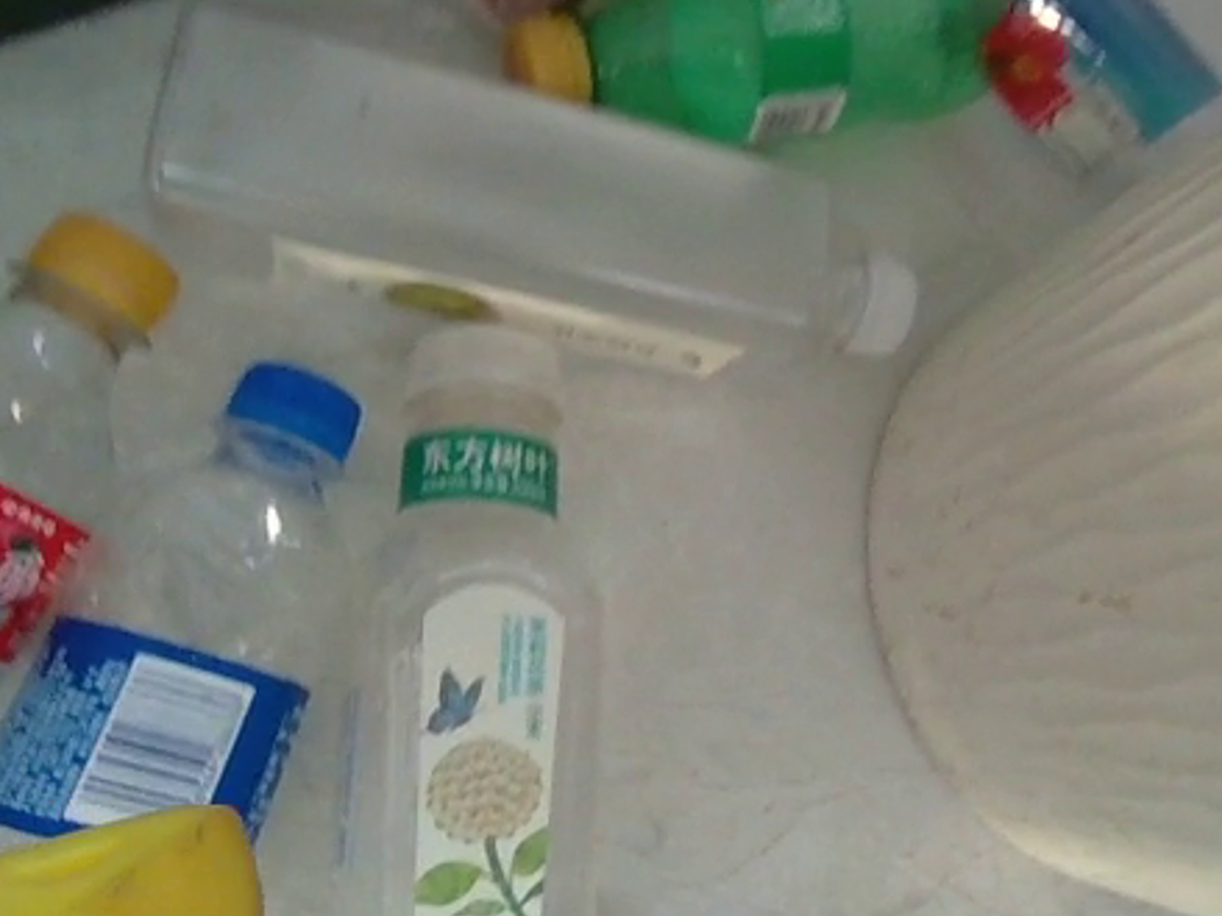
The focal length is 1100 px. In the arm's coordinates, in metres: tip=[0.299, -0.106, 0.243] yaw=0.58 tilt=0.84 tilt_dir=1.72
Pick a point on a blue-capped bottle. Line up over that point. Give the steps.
Blue-capped bottle: at (165, 672)
Where the gripper would land: (468, 815)
Offset right in the picture ≈ -0.062 m
Offset up in the picture ≈ 0.028 m
Picture right, in the arm's axes = (cos(yaw), sin(yaw)) = (cos(0.58), sin(0.58)) = (0.836, 0.548)
Picture up, in the arm's axes = (-sin(yaw), cos(yaw)) = (-0.548, 0.836)
Move = offset right × picture right + offset up × picture up = -0.062 × (0.836, 0.548) + 0.028 × (-0.548, 0.836) = (-0.067, -0.011) m
Target = tip + move = (0.299, -0.106) + (-0.067, -0.011) = (0.232, -0.117) m
Length of the move = √((-0.067)² + (-0.011)²) = 0.068 m
Already lined up (within 0.02 m)? 0.068 ≥ 0.02, so no
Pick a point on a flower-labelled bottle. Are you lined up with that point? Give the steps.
Flower-labelled bottle: at (480, 755)
Where the gripper would land: (468, 815)
Offset right in the picture ≈ 0.002 m
Offset up in the picture ≈ 0.012 m
Picture right, in the arm's axes = (cos(yaw), sin(yaw)) = (cos(0.58), sin(0.58)) = (0.836, 0.548)
Picture up, in the arm's axes = (-sin(yaw), cos(yaw)) = (-0.548, 0.836)
Move = offset right × picture right + offset up × picture up = 0.002 × (0.836, 0.548) + 0.012 × (-0.548, 0.836) = (-0.005, 0.011) m
Target = tip + move = (0.299, -0.106) + (-0.005, 0.011) = (0.294, -0.095) m
Length of the move = √((-0.005)² + 0.011²) = 0.012 m
Lined up (within 0.02 m)? 0.012 < 0.02, so yes
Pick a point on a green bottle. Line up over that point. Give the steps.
Green bottle: at (778, 37)
Where the gripper would land: (468, 815)
Offset right in the picture ≈ 0.070 m
Offset up in the picture ≈ 0.210 m
Picture right, in the arm's axes = (cos(yaw), sin(yaw)) = (cos(0.58), sin(0.58)) = (0.836, 0.548)
Picture up, in the arm's axes = (-sin(yaw), cos(yaw)) = (-0.548, 0.836)
Move = offset right × picture right + offset up × picture up = 0.070 × (0.836, 0.548) + 0.210 × (-0.548, 0.836) = (-0.057, 0.214) m
Target = tip + move = (0.299, -0.106) + (-0.057, 0.214) = (0.242, 0.108) m
Length of the move = √((-0.057)² + 0.214²) = 0.221 m
Already lined up (within 0.02 m)? 0.221 ≥ 0.02, so no
